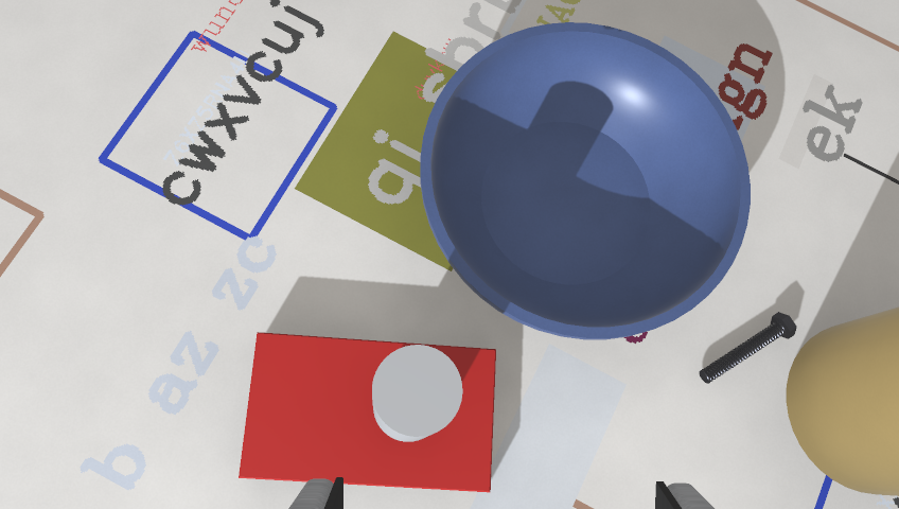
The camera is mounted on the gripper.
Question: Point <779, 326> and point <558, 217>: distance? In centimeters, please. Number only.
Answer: 10

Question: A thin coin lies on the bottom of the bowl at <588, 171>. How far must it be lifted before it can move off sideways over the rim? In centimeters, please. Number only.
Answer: 3

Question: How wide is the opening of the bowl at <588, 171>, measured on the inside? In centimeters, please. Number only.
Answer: 12

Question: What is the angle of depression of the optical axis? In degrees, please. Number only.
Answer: 74

